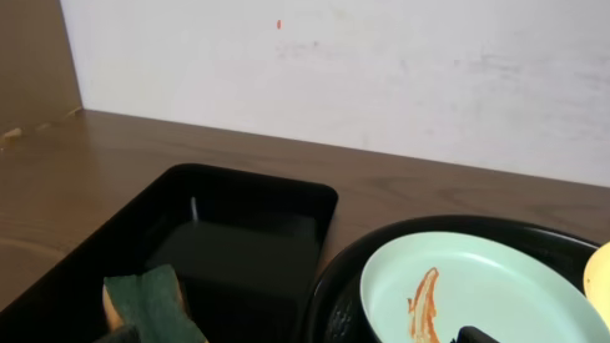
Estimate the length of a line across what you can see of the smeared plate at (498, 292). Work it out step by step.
Real size ≈ 17.9 cm
Edge pixels: (369, 323), (597, 315)
Size in pixels = √((597 − 369)² + (323 − 315)²) = 228 px
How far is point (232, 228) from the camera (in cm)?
43.2
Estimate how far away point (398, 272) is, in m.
0.37
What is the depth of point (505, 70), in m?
0.53
